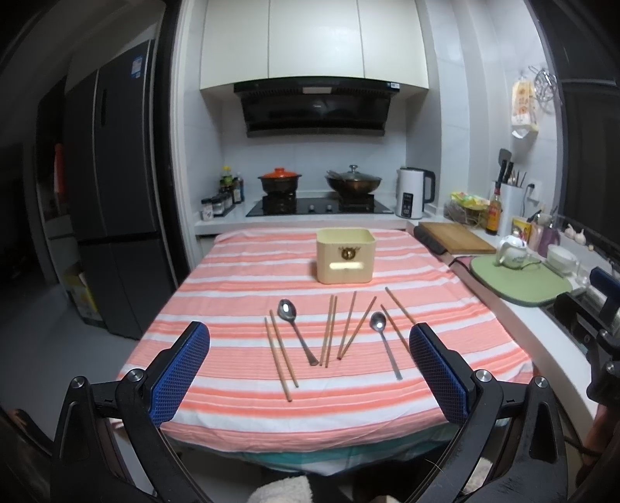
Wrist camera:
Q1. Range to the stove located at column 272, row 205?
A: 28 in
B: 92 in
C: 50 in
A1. C

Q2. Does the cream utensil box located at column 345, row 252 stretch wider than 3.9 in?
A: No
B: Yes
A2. B

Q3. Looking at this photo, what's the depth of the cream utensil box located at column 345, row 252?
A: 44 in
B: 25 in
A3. B

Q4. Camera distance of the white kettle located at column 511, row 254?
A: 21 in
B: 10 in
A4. A

